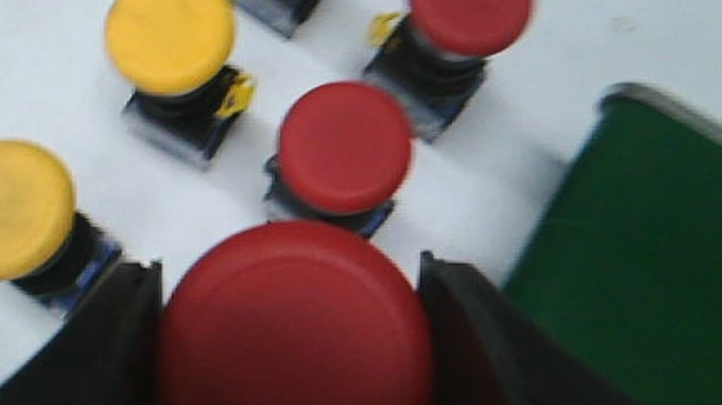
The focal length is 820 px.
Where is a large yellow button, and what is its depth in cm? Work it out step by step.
Location: (169, 29)
Edge pixels: (105, 33), (234, 33)
Size in pixels = 234 - 105 = 129 px
Actual size ~ 3.7 cm
Distance = focal length * actual size / size in pixels = 820 * 3.7 / 129 = 23.5 cm
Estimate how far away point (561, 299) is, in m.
0.217
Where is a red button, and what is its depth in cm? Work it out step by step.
Location: (294, 359)
Edge pixels: (157, 373), (432, 373)
Size in pixels = 432 - 157 = 275 px
Actual size ~ 3.6 cm
Distance = focal length * actual size / size in pixels = 820 * 3.6 / 275 = 10.7 cm
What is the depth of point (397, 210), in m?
0.296
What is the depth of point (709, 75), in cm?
31.7
